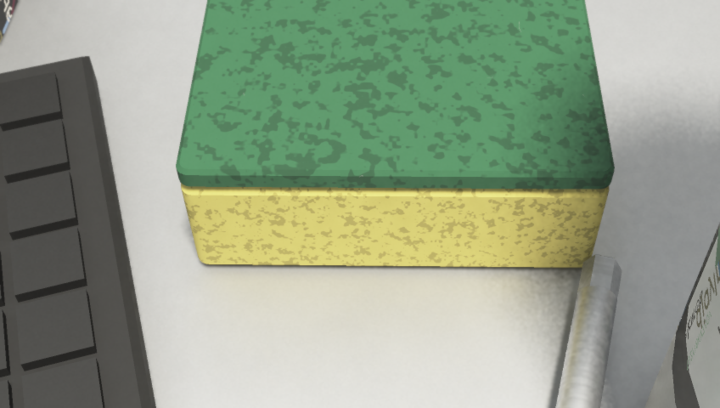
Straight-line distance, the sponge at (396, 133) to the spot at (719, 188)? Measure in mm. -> Around 96 millimetres
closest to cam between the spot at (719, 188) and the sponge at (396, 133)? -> The sponge at (396, 133)
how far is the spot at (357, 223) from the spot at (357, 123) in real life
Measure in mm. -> Around 24 millimetres
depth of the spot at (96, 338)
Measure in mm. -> Around 227 millimetres
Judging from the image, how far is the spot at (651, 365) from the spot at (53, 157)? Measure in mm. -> Around 157 millimetres
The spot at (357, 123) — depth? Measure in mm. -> Around 235 millimetres
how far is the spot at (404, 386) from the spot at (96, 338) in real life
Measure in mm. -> Around 71 millimetres
